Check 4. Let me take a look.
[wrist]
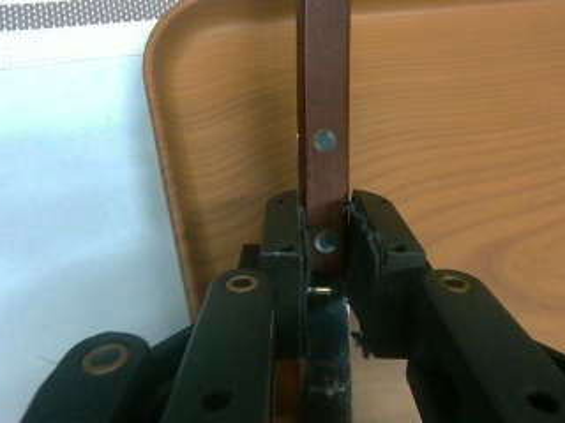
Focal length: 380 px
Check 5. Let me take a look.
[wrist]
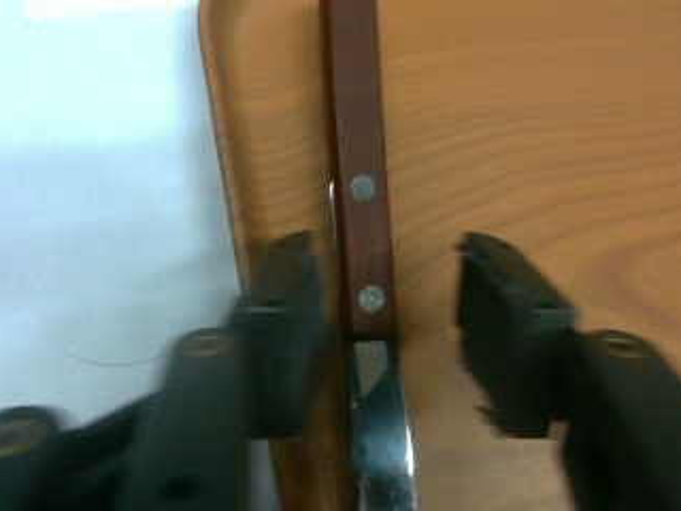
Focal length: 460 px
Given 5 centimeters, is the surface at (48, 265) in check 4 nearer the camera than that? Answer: nope
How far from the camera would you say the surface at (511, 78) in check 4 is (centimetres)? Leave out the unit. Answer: 16.1
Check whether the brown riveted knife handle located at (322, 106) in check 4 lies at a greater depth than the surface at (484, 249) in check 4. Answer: nope
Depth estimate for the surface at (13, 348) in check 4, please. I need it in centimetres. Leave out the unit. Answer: 10.8
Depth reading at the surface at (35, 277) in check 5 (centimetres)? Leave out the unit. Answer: 11.3
